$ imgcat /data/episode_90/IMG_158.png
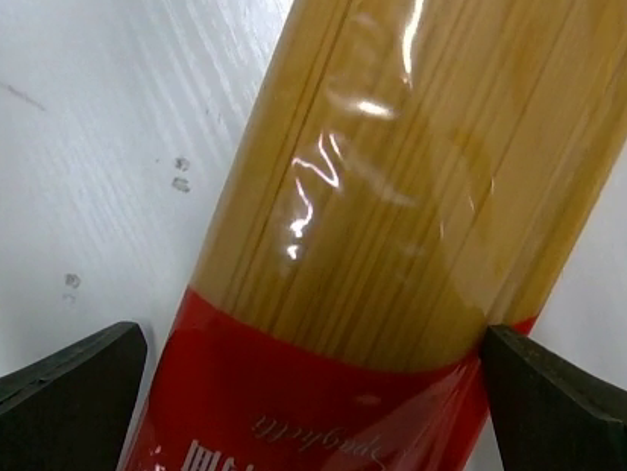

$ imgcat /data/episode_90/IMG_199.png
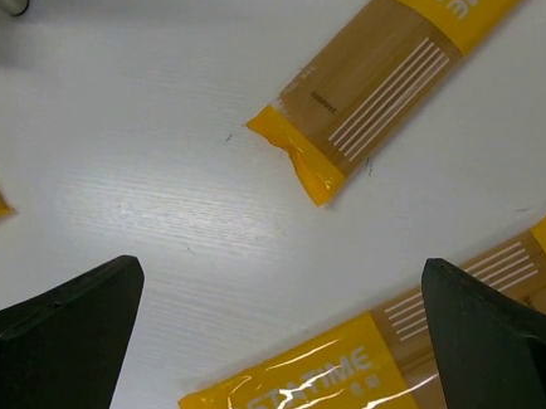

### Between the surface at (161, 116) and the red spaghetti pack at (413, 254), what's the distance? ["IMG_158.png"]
71 millimeters

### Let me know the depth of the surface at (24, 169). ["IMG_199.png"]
450 millimeters

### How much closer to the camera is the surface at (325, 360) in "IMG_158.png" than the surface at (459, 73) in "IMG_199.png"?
249 millimeters

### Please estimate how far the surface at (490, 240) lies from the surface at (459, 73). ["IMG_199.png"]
133 millimeters

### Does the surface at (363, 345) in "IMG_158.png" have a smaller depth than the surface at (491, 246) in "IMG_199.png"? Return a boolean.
true

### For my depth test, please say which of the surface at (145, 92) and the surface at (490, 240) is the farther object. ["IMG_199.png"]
the surface at (145, 92)

